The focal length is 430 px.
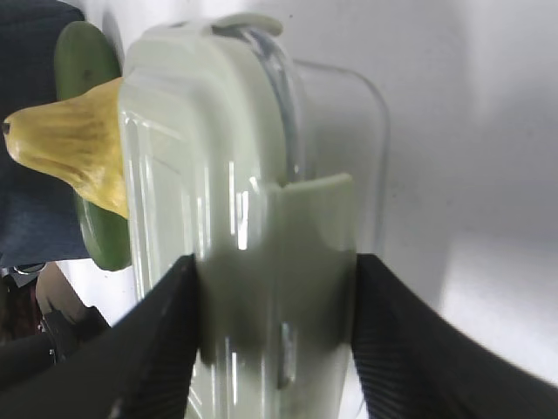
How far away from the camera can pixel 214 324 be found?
107 mm

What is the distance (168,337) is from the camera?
0.268 feet

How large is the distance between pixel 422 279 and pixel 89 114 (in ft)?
0.519

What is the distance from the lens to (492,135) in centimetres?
11.7

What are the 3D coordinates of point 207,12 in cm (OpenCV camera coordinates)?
(-3.6, -8.9, 21.2)

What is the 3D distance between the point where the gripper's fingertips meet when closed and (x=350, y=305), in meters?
0.023

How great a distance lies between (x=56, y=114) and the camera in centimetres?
19.0

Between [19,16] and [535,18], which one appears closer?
[535,18]

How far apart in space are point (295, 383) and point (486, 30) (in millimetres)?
101

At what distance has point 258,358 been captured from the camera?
98mm

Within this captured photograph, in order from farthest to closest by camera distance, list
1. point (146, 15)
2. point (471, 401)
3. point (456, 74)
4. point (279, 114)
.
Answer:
point (146, 15), point (456, 74), point (279, 114), point (471, 401)

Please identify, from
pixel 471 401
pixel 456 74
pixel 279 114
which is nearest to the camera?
pixel 471 401

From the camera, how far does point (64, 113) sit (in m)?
0.192

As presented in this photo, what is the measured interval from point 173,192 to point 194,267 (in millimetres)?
25

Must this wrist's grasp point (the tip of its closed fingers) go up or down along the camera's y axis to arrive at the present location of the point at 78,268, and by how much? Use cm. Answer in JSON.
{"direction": "down", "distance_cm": 7.2}

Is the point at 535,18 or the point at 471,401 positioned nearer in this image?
the point at 471,401

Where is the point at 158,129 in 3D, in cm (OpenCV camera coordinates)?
(-3.4, -1.8, 12.0)

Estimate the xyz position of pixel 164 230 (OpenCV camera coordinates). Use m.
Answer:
(-0.036, 0.011, 0.133)

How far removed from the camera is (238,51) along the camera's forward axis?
0.308 feet

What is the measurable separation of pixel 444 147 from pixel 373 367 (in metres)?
0.067

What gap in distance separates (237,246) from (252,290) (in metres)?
0.010

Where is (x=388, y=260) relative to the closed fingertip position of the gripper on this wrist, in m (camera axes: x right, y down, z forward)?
(0.039, -0.002, 0.032)

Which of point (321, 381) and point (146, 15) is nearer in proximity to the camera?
point (321, 381)

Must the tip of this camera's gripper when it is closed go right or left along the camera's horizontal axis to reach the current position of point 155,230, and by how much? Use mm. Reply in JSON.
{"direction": "left", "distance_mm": 39}

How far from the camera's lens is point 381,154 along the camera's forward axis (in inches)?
5.73

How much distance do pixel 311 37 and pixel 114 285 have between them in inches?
14.36

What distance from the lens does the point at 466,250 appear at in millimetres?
129
